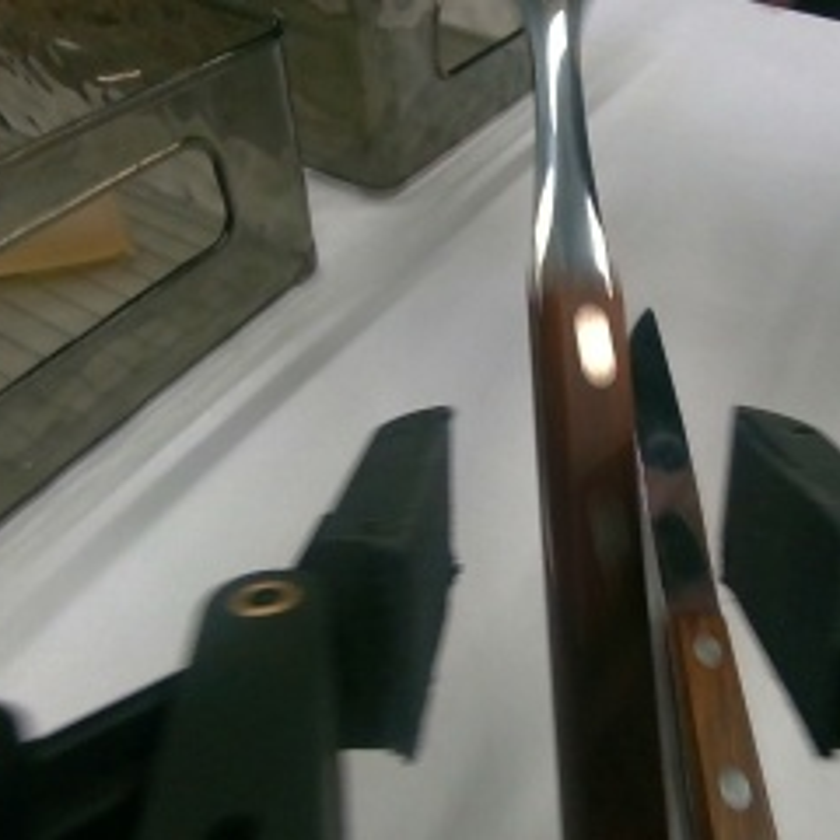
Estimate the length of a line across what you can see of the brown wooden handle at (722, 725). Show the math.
Physical size ≈ 1.3 cm
Edges: (681, 736), (746, 720)
Size in the image = sqrt((746 - 681)^2 + (736 - 720)^2) = 67 px
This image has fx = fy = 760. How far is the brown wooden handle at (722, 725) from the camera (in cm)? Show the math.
Depth = focal length * physical size / size in the image = 760 * 1.3 / 67 = 14.7 cm
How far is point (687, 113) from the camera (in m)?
0.338
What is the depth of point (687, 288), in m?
0.258
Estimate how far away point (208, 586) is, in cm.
17.3
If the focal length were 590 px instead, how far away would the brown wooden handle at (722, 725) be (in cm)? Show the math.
Depth = focal length * physical size / size in the image = 590 * 1.3 / 67 = 11.4 cm
